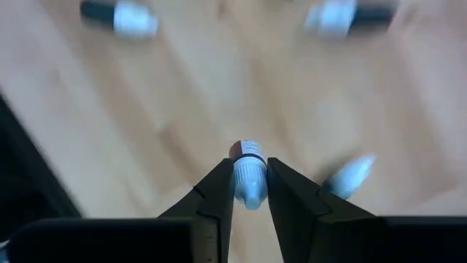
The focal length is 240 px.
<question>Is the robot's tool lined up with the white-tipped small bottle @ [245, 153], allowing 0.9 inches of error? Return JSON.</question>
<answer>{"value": true}</answer>
